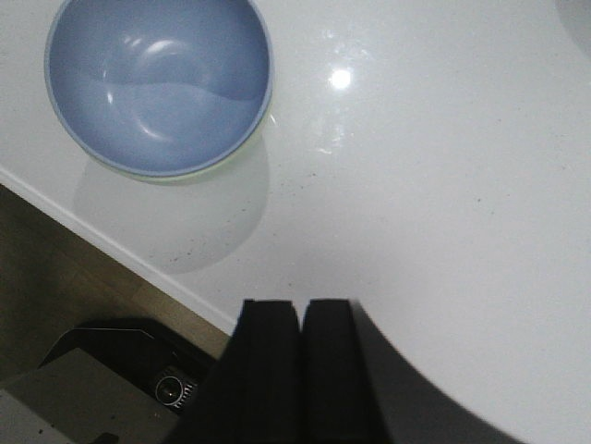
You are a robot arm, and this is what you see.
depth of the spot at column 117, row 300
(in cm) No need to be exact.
107 cm
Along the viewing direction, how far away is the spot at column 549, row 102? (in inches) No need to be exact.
14 in
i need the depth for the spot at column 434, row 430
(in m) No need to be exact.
0.07 m
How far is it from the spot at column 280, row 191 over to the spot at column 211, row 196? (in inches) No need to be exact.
2 in
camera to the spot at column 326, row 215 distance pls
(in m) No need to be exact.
0.33 m
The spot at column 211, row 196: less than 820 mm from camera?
yes
